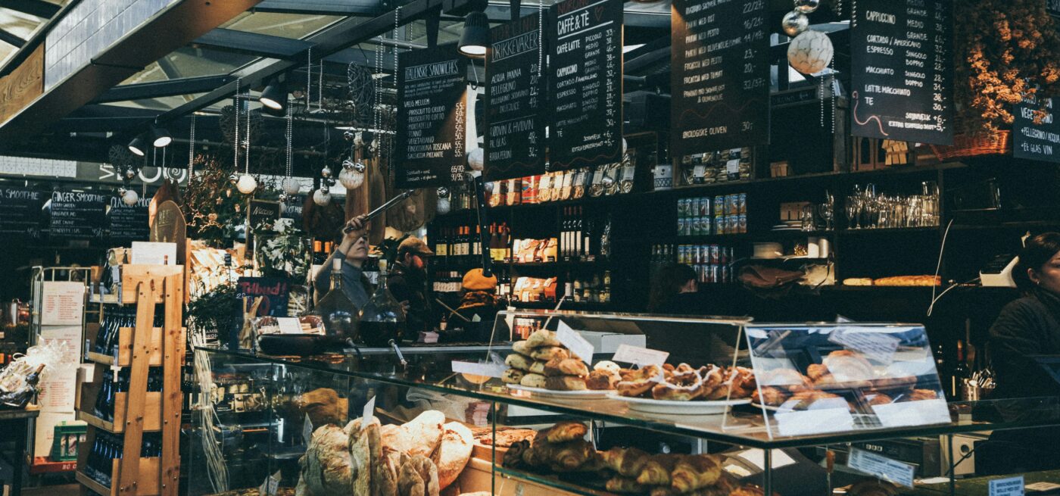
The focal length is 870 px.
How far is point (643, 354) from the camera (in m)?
2.400
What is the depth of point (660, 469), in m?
1.999
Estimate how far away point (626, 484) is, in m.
2.053
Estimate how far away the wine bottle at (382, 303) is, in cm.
355.3
